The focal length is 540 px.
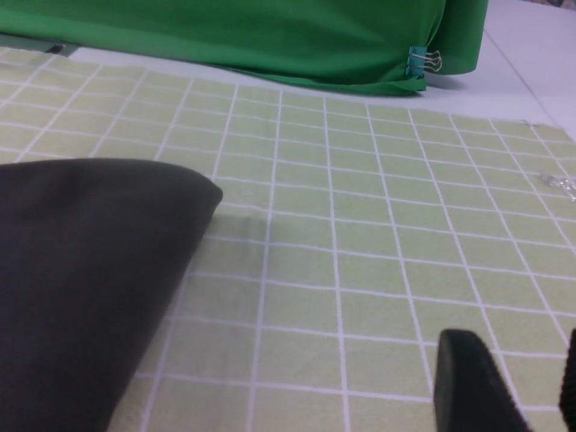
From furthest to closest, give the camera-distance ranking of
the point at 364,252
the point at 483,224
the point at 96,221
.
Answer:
the point at 483,224
the point at 364,252
the point at 96,221

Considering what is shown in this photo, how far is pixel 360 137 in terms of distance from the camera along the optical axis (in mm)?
558

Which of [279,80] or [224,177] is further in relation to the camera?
[279,80]

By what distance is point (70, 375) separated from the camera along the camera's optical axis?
0.24m

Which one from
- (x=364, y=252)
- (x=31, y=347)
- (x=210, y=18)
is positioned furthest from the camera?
(x=210, y=18)

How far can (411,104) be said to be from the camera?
65.0cm

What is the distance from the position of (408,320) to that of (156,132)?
28.7 cm

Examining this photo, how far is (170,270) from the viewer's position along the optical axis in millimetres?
310

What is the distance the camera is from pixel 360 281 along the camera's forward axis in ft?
1.22

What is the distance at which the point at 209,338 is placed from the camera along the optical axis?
0.31 metres

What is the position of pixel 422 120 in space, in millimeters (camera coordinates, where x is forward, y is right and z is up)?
(616, 154, 110)

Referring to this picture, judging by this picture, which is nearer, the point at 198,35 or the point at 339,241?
the point at 339,241

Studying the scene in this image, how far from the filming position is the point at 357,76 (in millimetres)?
659

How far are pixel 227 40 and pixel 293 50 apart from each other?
7.8 cm

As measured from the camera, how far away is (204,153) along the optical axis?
1.591 ft

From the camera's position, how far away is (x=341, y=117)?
0.59 metres

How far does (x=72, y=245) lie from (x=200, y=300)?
0.260ft

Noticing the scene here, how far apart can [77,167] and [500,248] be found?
1.027 ft

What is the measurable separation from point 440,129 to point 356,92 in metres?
0.12

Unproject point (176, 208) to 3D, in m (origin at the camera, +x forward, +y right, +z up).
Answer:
(0.344, -0.069, 0.005)

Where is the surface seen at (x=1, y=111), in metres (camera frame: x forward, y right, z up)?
(0.494, -0.246, 0.090)

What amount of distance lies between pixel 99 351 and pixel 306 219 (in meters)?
0.20
